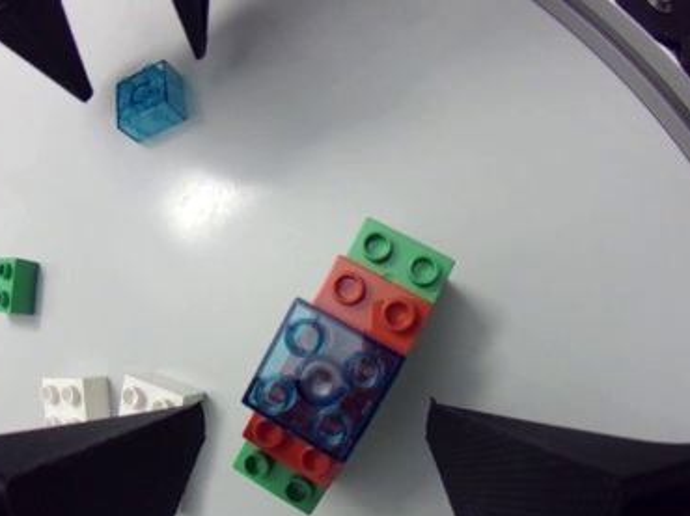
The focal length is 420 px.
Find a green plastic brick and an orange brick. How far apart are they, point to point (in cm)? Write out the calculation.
Green plastic brick: at (383, 250), depth ≈ 12.7 cm
Orange brick: at (362, 298), depth ≈ 11.9 cm
Difference in the image plane ≈ 1.7 cm
Depth difference = 12.7 - 11.9 = 0.8 cm
Straight-line distance = √(difference in the image plane² + depth difference²) = √(1.7² + 0.8²) = 1.9 cm
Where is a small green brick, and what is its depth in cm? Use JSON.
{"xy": [10, 272], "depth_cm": 19.2}
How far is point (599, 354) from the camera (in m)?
0.143
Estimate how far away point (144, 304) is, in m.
0.190
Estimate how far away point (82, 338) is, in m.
0.198
